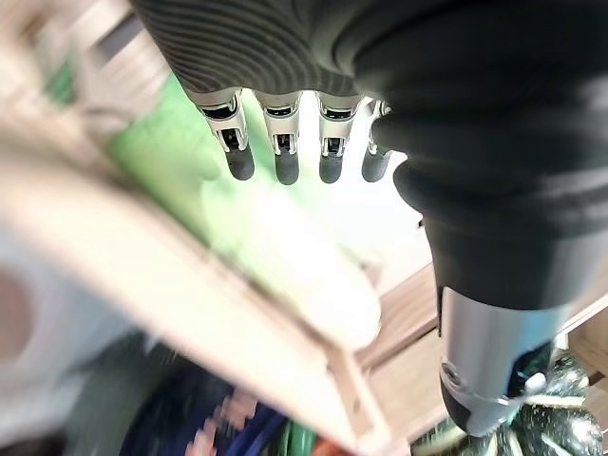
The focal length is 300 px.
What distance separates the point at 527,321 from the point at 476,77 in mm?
57

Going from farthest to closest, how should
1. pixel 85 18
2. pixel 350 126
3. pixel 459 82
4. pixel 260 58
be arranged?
pixel 85 18 > pixel 350 126 > pixel 260 58 > pixel 459 82

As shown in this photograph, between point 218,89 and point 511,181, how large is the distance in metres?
0.086

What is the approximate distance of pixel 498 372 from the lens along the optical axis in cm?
8.1

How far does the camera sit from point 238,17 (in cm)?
6.2

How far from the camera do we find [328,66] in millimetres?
71

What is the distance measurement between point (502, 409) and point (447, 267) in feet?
0.173

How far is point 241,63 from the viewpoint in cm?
7.8

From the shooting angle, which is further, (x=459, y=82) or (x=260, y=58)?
(x=260, y=58)

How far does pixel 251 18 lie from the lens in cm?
6.2

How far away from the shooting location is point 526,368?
0.253 ft

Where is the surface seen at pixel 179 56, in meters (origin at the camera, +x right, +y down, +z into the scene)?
(-0.034, -0.049, 0.077)

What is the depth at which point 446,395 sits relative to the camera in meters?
0.103

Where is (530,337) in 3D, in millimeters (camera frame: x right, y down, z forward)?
(54, 23, 73)

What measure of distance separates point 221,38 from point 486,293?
89 millimetres

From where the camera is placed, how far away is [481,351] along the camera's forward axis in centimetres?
8.2

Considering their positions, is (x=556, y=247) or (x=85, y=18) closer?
(x=556, y=247)

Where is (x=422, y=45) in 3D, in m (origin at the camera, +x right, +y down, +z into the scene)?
(0.019, -0.034, 0.050)

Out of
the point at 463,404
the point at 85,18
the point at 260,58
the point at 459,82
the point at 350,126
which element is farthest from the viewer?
the point at 85,18

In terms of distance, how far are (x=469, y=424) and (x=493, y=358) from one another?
1.44 inches

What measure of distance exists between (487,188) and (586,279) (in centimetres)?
3.2

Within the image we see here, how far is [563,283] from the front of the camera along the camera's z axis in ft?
0.215

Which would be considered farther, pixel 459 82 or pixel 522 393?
pixel 522 393
